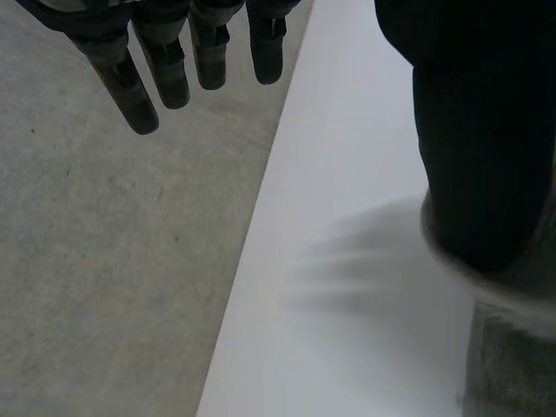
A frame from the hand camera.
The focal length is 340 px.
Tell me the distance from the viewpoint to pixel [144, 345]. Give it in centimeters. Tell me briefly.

Maybe 44.3 cm.

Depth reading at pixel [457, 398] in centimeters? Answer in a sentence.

It's about 15.4 cm away.

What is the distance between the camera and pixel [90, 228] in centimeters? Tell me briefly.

Around 44.1 cm.

